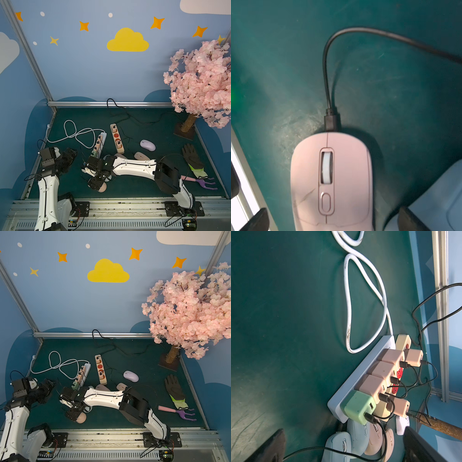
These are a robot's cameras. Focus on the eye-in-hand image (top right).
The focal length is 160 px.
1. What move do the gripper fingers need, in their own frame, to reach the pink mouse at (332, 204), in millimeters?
right 1, up 7, forward 6
